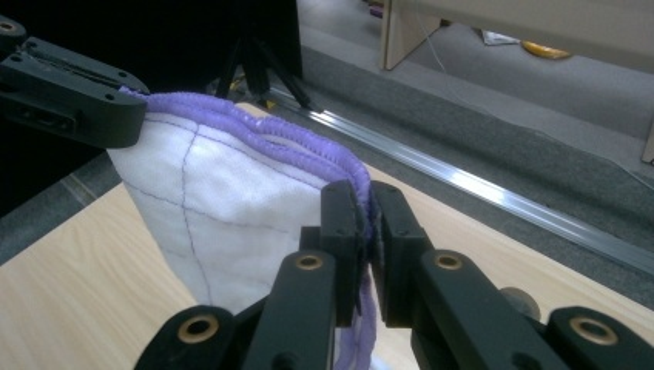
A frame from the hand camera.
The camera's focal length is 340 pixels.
<question>At which pixel can you see the cloth, and how far away, in millimeters?</question>
<answer>x=224, y=208, 122 millimeters</answer>
<question>How far do you reckon the point at x=463, y=211 is from the point at x=497, y=255 in millimeters?</question>
<answer>844</answer>
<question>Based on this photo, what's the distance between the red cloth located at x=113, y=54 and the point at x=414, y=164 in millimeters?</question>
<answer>Red cloth not found</answer>
<question>What distance is the point at x=602, y=30 from the camera at in millimeters?</question>
<answer>1107</answer>
